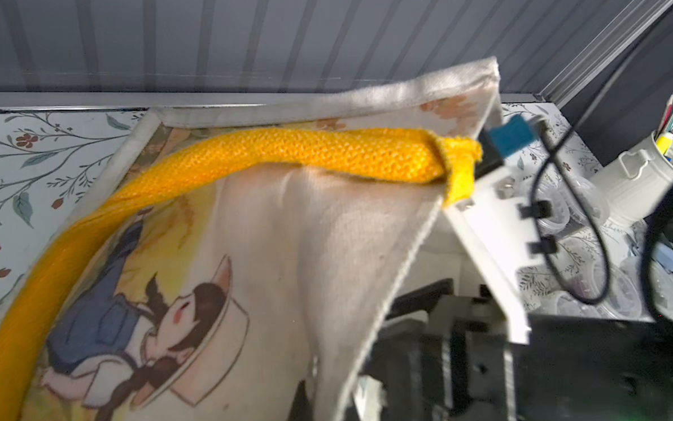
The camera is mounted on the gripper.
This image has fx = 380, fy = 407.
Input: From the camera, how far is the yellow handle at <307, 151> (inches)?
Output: 4.8 inches.
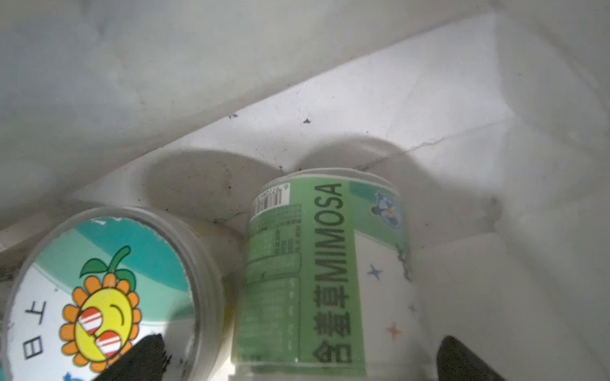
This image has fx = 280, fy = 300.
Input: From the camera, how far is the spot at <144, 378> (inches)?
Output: 3.2 inches.
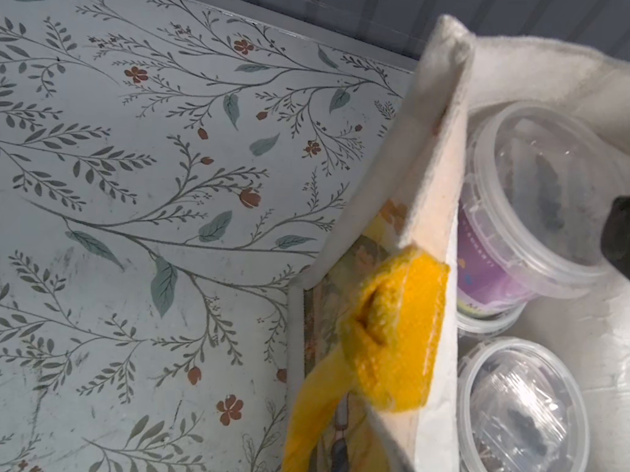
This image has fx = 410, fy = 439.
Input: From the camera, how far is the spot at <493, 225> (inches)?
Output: 4.7 inches.
